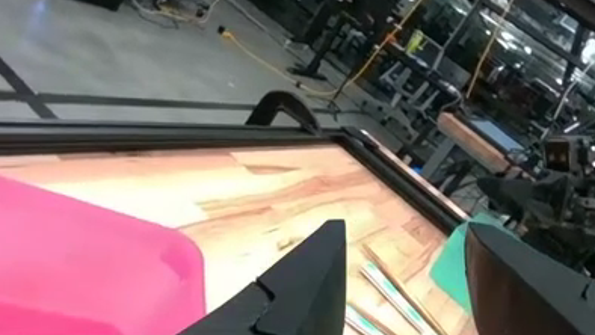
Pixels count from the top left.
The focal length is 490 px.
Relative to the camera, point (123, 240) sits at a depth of 265 millimeters.
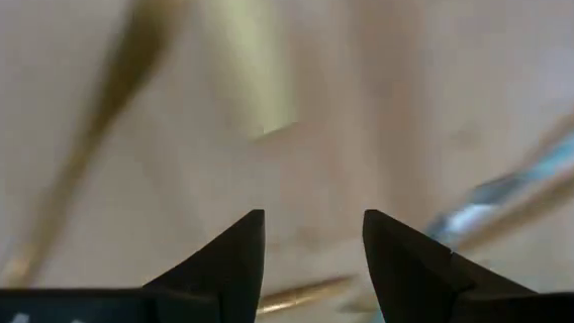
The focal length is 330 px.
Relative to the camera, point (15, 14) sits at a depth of 109 millimeters.
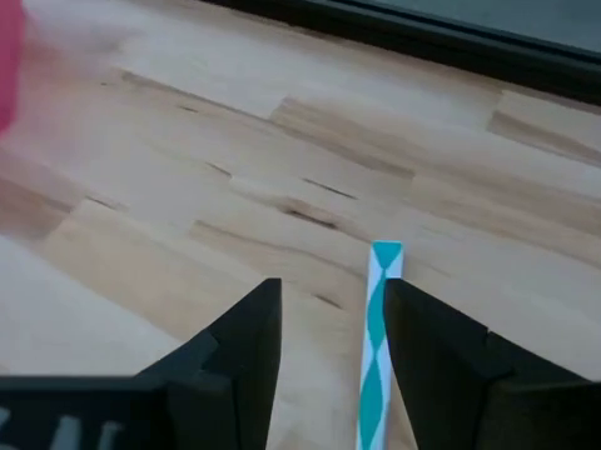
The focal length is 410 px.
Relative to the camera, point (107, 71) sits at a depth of 276 millimeters.
